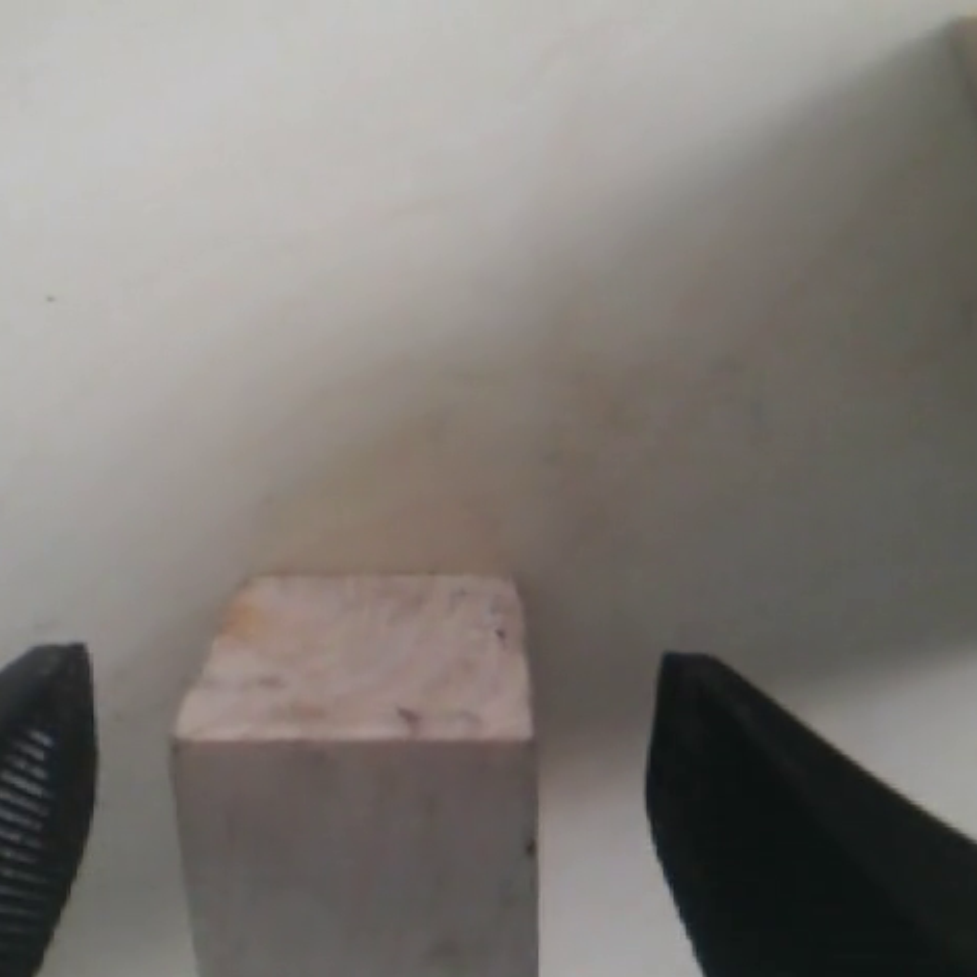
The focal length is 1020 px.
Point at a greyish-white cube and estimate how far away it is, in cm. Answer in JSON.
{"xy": [358, 813], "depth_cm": 10.9}
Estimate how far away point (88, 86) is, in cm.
12.9
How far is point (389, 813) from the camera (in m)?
0.109
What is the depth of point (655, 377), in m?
0.132
